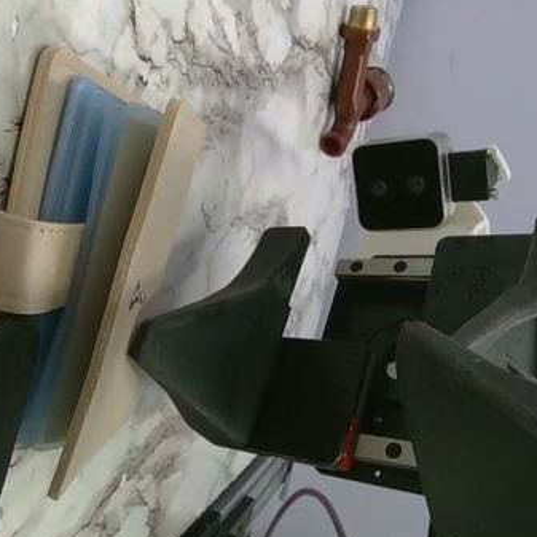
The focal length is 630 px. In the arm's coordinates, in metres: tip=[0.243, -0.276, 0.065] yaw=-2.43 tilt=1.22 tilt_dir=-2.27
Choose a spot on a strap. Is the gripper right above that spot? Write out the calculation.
Strap: pixel (31, 258)
Going straight down, the gripper lands at: (64, 296)
Error right in the picture ≈ -0.006 m
Error up in the picture ≈ 0.018 m
Picture right, in the arm's axes = (cos(yaw), sin(yaw)) = (cos(-2.43), sin(-2.43)) = (-0.757, -0.653)
Picture up, in the arm's axes = (-sin(yaw), cos(yaw)) = (0.653, -0.757)
Move = error right * picture right + error up * picture up = -0.006 * (-0.757, -0.653) + 0.018 * (0.653, -0.757) = (0.016, -0.010) m
Target = tip + move = (0.243, -0.276) + (0.016, -0.010) = (0.259, -0.286) m
Length of the move = sqrt(0.016^2 + (-0.010)^2) = 0.019 m
Lined up (within 0.02 m)? 0.019 < 0.02, so yes
